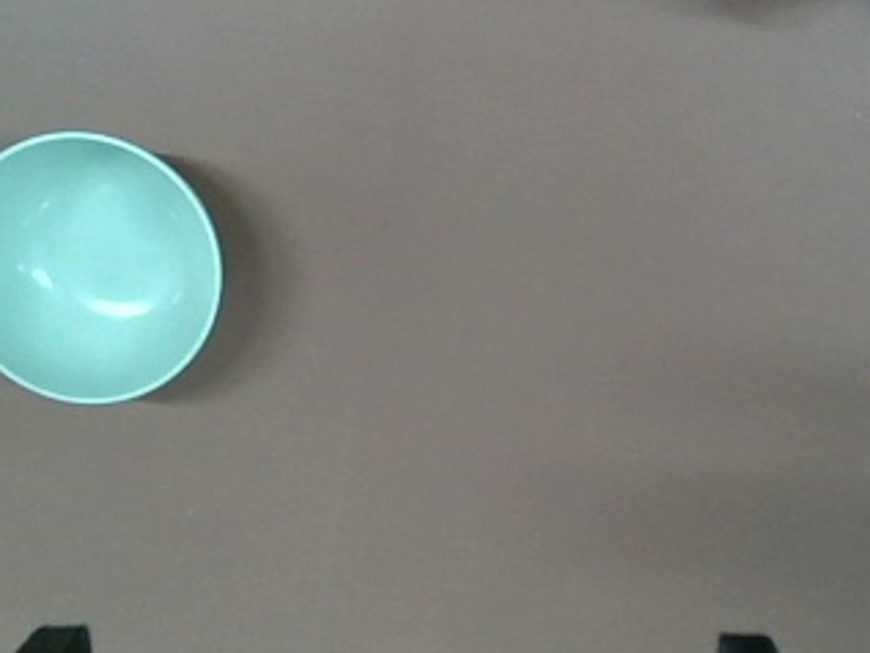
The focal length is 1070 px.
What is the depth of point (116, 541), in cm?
59.9
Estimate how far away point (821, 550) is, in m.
0.599
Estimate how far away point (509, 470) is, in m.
0.591
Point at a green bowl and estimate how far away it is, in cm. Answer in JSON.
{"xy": [83, 259], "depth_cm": 56.4}
